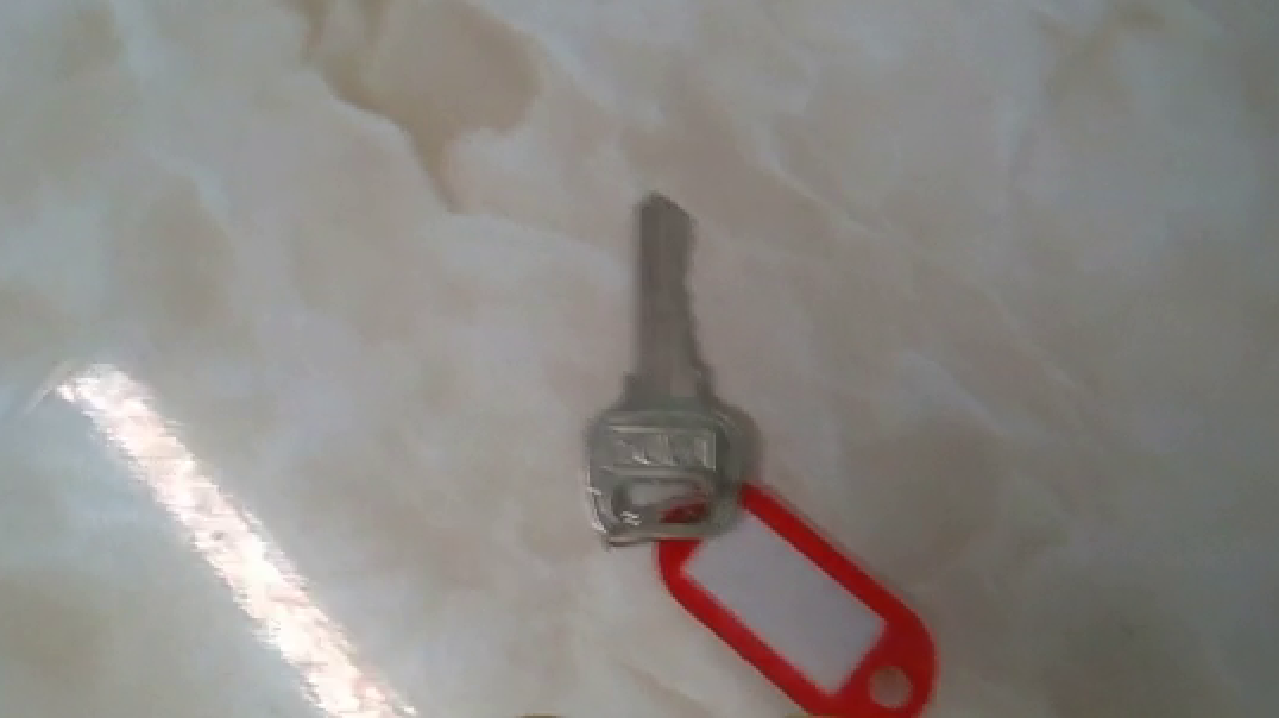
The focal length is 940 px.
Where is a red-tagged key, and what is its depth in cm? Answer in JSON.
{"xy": [799, 612], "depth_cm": 14.6}
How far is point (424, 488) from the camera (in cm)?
15.1
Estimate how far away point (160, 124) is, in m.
0.155
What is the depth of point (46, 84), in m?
0.156
